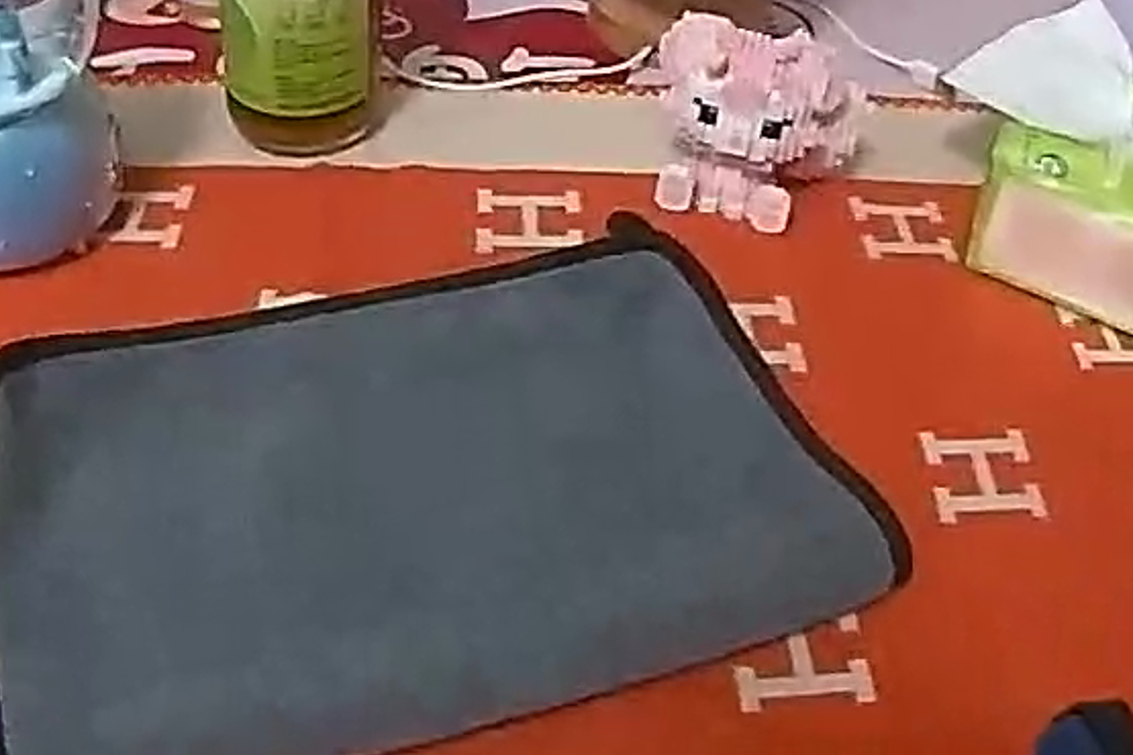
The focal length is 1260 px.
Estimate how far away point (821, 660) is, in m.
0.393
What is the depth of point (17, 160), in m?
0.468
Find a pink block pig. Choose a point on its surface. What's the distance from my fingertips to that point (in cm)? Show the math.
Where the fingertips would meet: pixel (486, 682), depth ≈ 13.1 cm
Pink block pig: pixel (762, 109), depth ≈ 52.2 cm
Forward = object depth - fingertip depth = 52.2 - 13.1 = 39.1 cm
Right of the fingertips ≈ 11.7 cm
Down from the fingertips ≈ -14.0 cm
Total distance = sqrt(forward^2 + right^2 + down^2) = sqrt(39.1^2 + 11.7^2 + (-14.0)^2) = 43.1 cm
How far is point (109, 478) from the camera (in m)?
0.414
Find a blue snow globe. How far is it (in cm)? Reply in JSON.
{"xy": [3, 156], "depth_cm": 46.6}
